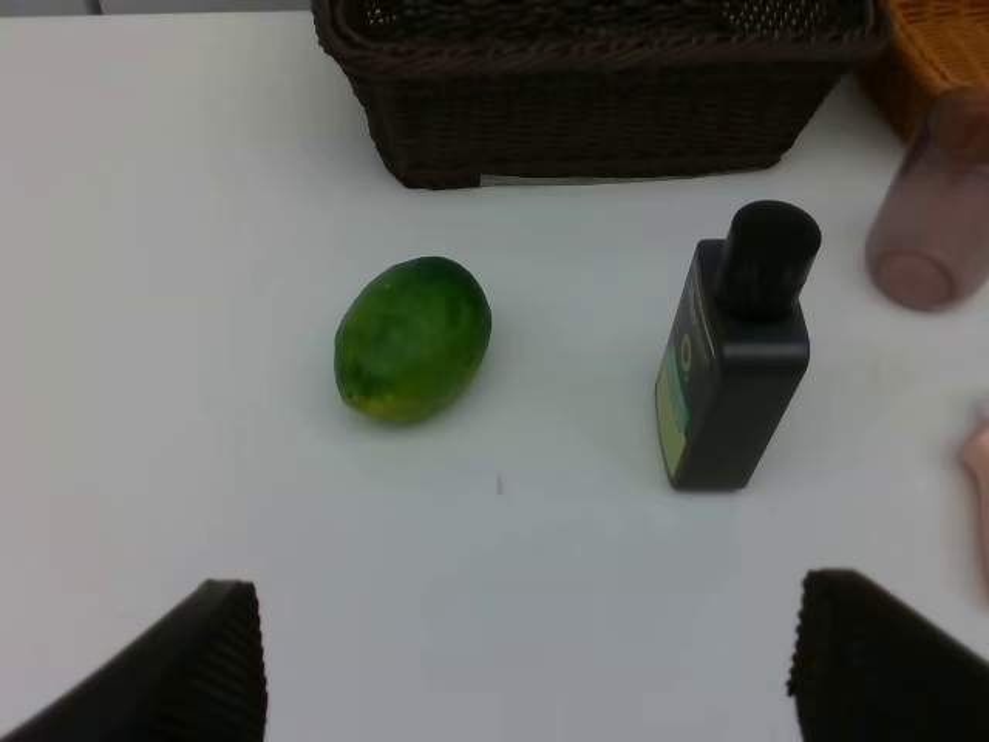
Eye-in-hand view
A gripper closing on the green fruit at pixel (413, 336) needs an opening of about 61 millimetres.
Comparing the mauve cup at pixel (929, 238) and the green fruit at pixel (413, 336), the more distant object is the mauve cup.
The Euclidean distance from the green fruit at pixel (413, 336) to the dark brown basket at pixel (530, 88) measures 152 millimetres.
